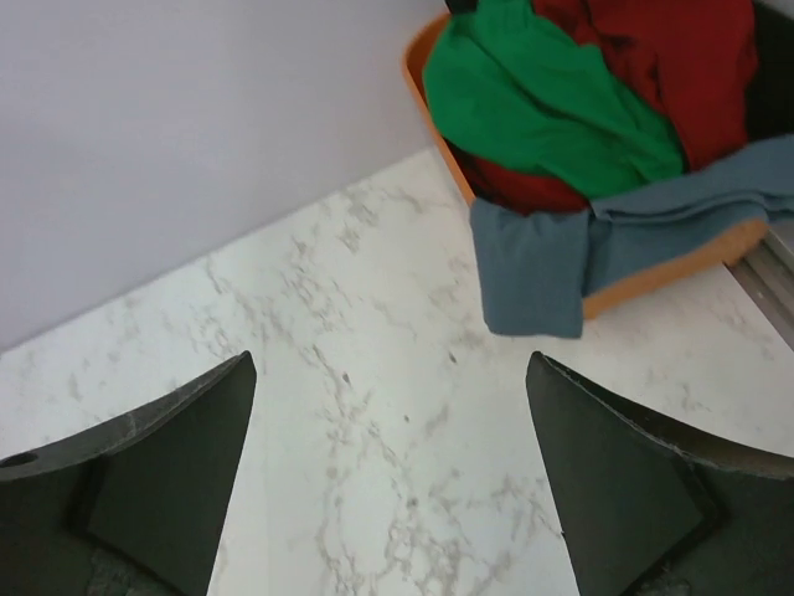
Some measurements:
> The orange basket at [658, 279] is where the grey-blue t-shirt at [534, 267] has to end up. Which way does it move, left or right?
right
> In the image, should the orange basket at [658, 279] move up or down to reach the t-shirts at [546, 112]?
up
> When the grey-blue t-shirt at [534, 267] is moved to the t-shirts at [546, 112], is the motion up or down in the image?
up
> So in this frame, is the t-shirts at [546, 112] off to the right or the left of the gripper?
right
